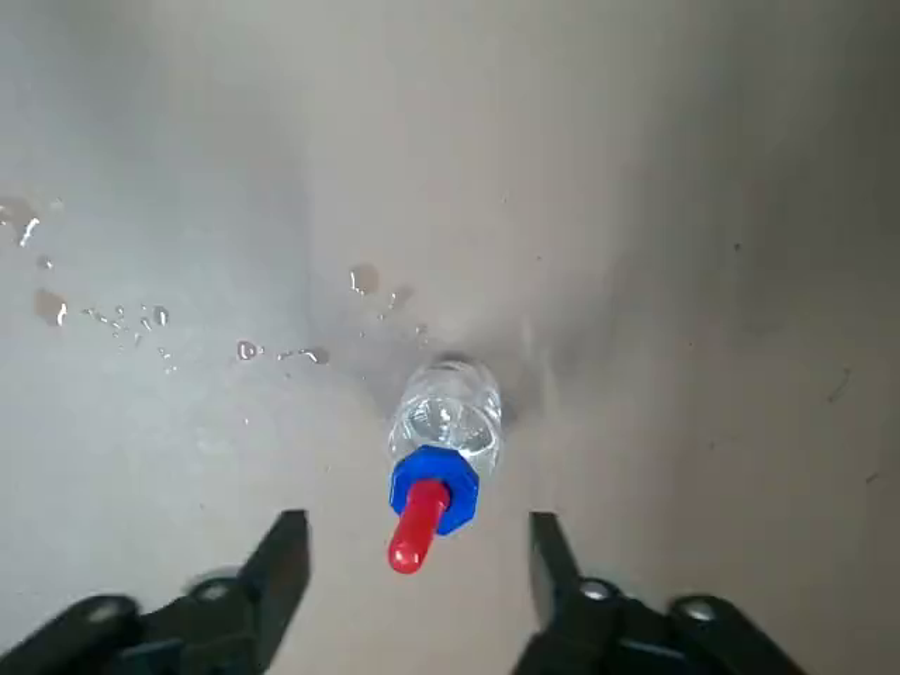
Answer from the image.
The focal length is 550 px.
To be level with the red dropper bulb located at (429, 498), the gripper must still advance 0.043 meters.
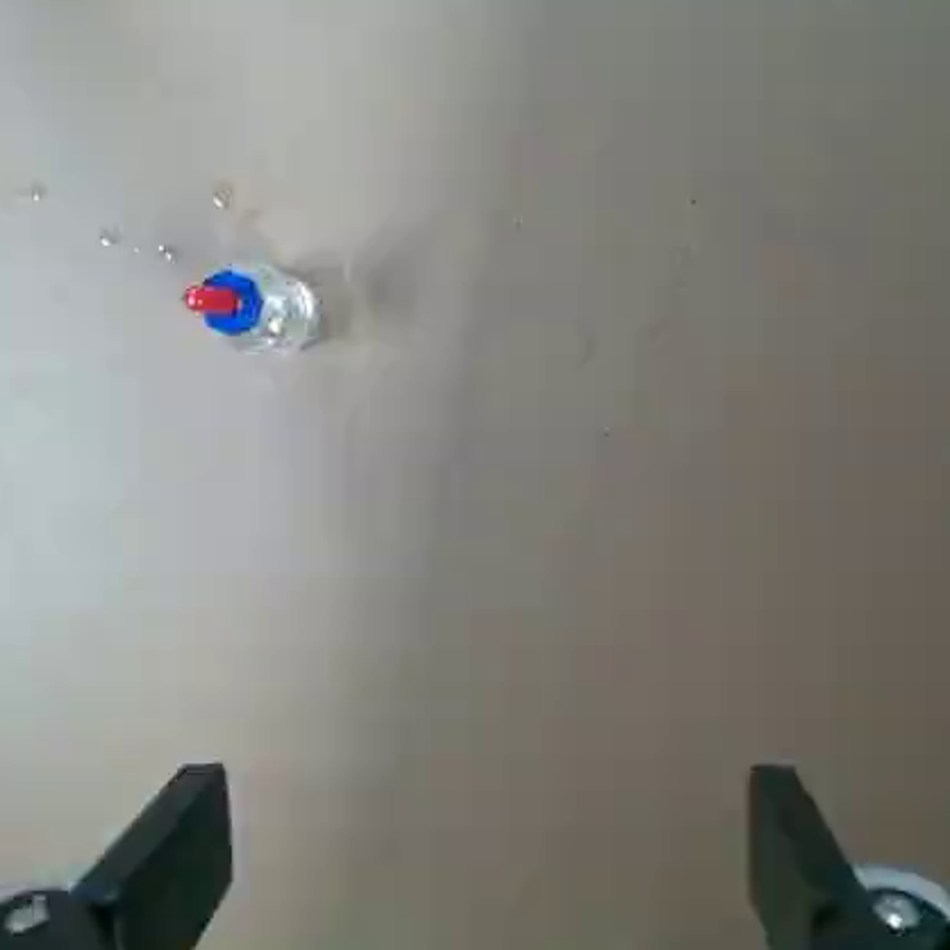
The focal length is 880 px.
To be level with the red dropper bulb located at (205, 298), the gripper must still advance 0.346 meters.
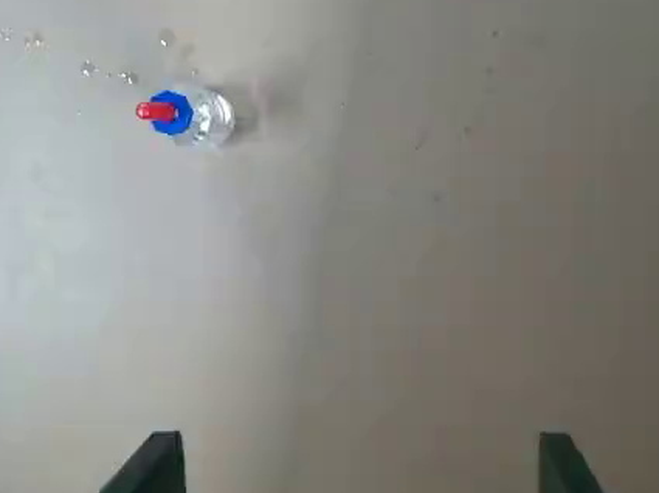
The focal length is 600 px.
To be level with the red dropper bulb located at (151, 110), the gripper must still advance 0.335 meters.
